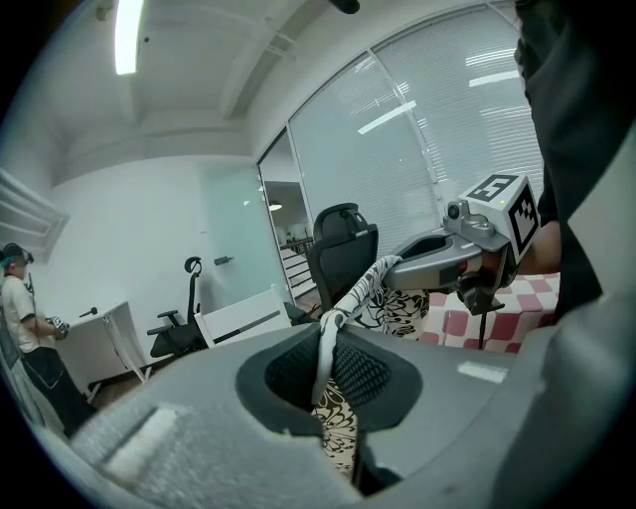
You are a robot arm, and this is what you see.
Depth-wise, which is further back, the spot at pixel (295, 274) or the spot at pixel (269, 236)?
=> The spot at pixel (295, 274).
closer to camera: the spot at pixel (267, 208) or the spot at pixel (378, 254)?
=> The spot at pixel (378, 254).
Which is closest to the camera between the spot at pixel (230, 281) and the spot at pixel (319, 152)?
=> The spot at pixel (319, 152).
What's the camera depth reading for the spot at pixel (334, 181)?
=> 122cm.
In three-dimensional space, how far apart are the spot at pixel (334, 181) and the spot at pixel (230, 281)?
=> 175cm.
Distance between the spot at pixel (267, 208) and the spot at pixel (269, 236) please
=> 44cm.
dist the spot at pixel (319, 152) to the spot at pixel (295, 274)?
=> 218cm.
